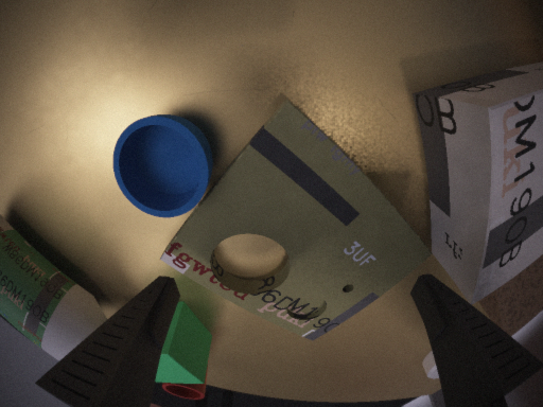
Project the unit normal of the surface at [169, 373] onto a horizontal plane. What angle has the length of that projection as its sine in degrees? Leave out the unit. 0
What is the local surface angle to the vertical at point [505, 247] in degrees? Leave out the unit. 90
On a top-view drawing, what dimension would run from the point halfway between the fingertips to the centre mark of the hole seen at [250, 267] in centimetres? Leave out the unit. 2.2
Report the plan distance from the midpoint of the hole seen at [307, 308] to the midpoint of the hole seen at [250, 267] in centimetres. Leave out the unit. 4.3
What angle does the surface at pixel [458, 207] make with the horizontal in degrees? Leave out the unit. 90
